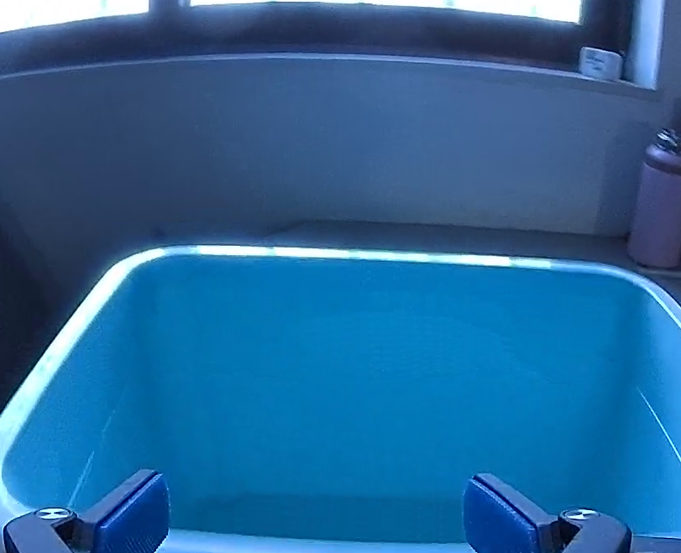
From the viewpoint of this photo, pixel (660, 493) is 28.1 cm away.
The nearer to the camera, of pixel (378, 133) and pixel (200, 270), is pixel (200, 270).
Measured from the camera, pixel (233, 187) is 89.8 cm away.
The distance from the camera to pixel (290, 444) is 39.0 cm.
